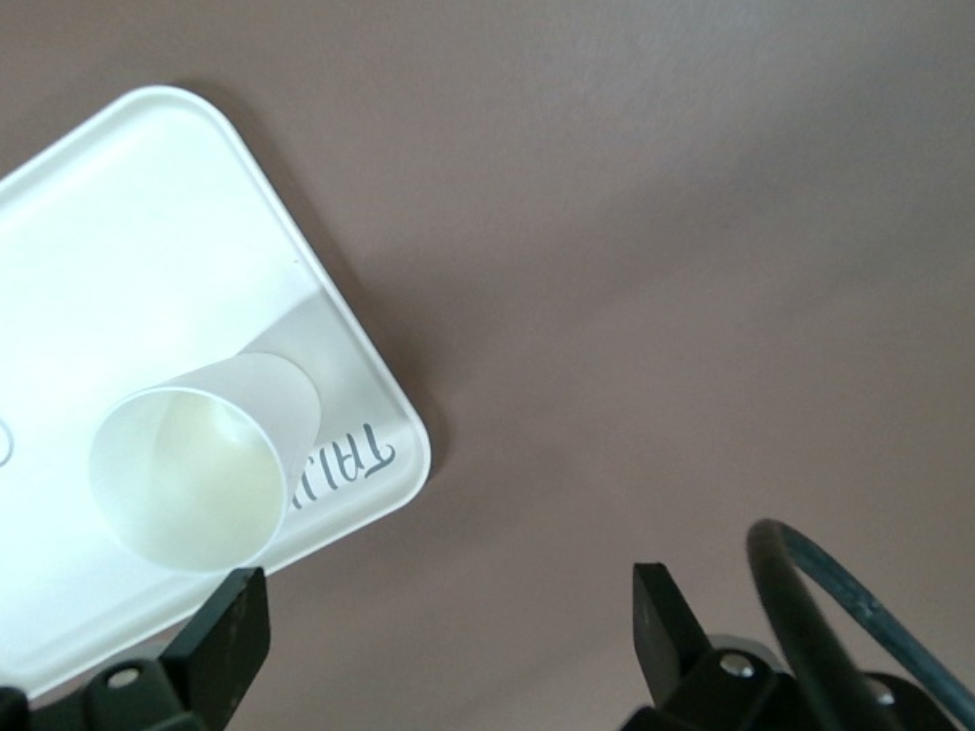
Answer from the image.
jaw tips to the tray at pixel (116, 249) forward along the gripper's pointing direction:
0.137 meters
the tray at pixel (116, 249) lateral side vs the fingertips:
Left
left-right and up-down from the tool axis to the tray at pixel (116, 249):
Left: 0.162 meters; up: 0.091 meters
